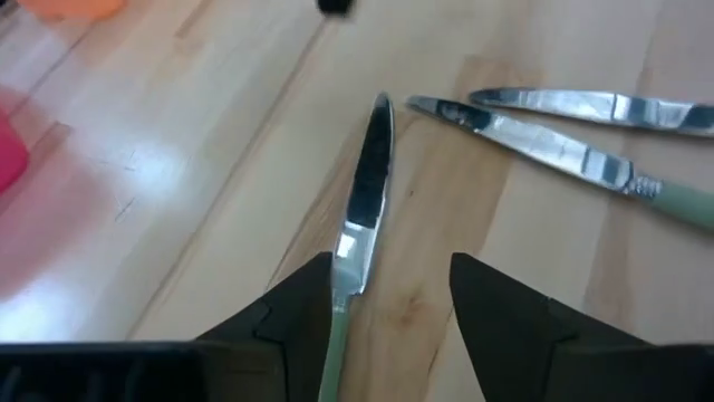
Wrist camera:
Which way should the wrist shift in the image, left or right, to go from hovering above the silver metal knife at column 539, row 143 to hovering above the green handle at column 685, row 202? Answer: right
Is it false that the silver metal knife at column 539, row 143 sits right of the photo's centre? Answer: no
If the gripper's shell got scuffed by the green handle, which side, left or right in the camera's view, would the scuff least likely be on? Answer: left
